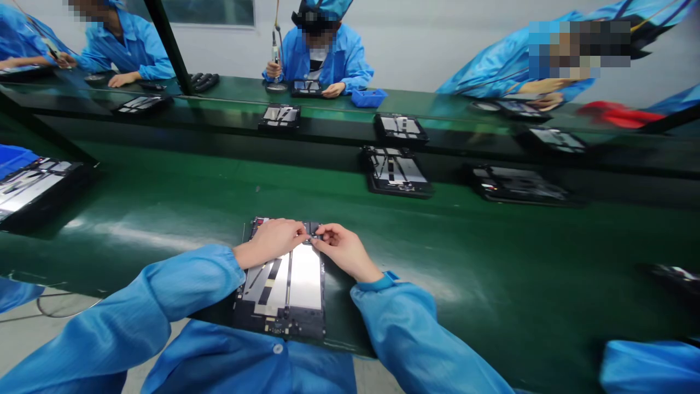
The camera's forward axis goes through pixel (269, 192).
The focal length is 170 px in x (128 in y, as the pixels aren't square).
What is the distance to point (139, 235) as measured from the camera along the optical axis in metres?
0.393

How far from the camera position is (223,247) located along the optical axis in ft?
0.972

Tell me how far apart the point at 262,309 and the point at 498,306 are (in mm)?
432

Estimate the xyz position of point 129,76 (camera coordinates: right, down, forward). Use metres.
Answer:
(-0.746, -0.821, 0.922)

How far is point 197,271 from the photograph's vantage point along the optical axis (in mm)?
256

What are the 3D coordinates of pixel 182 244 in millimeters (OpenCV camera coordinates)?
(-190, 152, 383)

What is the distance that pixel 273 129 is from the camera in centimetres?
68.8

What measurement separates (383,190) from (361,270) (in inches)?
11.61

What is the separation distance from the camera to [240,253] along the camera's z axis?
28.6 centimetres

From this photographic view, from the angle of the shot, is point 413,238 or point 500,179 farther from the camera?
point 500,179

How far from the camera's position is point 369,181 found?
48.7 cm

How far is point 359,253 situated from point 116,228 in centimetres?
52.5

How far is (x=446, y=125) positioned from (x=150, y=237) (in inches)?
68.31

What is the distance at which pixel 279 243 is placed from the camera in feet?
0.955

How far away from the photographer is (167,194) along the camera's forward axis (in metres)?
0.475

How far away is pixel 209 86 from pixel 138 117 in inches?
19.29

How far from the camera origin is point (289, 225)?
12.25 inches

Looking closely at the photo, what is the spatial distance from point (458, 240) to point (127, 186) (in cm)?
85.7

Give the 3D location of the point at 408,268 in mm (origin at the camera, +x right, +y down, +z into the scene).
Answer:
(283, 203, 350)
